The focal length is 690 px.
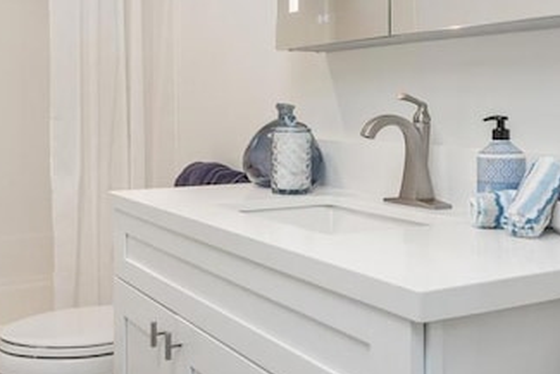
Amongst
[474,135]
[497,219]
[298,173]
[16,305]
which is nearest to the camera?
[497,219]

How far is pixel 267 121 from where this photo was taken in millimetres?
2222

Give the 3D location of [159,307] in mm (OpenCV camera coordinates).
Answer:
(-264, 262, 1505)

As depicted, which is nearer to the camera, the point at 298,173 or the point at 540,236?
the point at 540,236

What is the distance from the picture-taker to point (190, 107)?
2.68m

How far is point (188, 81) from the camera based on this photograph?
105 inches

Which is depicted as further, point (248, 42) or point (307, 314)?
point (248, 42)

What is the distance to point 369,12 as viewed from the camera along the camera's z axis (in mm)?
1597

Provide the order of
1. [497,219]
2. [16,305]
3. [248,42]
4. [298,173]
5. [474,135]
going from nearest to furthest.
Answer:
[497,219] < [474,135] < [298,173] < [248,42] < [16,305]

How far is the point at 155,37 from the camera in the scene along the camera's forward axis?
8.71 ft

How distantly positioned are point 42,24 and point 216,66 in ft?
3.70

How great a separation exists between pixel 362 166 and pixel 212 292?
65cm

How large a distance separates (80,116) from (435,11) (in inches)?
58.1

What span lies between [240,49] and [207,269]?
1.21 metres

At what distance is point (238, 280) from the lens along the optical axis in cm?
119

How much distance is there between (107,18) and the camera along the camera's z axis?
98.1 inches

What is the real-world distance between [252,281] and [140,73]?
63.3 inches

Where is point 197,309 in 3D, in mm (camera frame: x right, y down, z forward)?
(-161, 235, 1336)

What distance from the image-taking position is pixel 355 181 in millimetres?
1808

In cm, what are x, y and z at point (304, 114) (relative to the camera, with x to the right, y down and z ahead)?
(7, -22, 205)

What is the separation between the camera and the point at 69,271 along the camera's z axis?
248 cm

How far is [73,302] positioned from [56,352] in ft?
2.00

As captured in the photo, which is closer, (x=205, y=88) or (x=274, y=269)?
(x=274, y=269)
